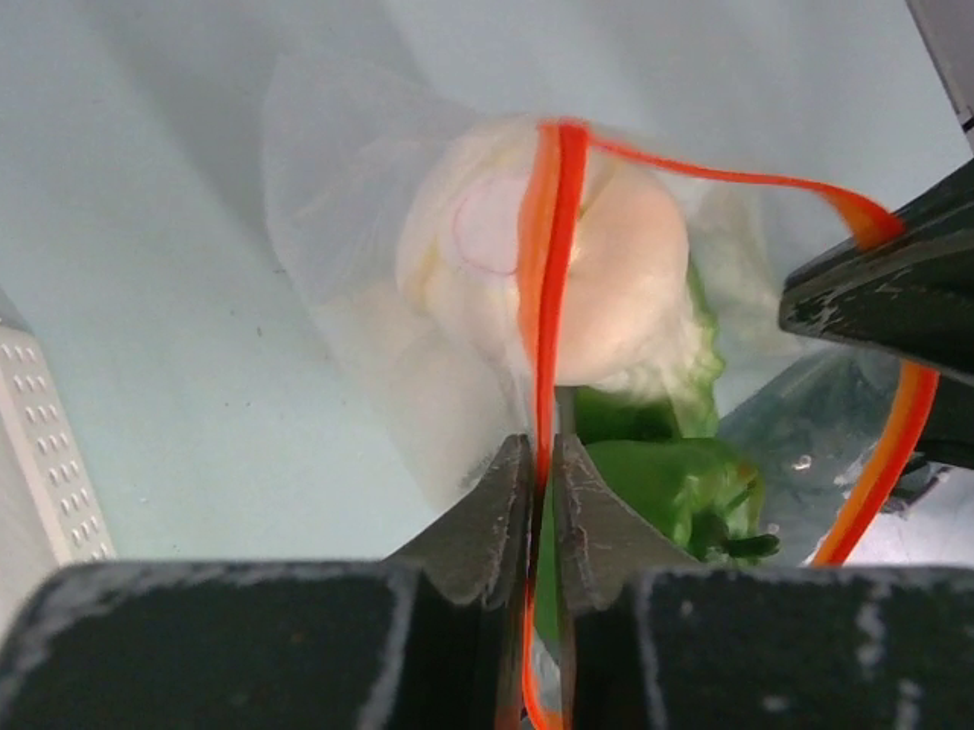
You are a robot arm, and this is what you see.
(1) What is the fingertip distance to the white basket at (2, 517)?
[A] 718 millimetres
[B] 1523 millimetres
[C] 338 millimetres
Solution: C
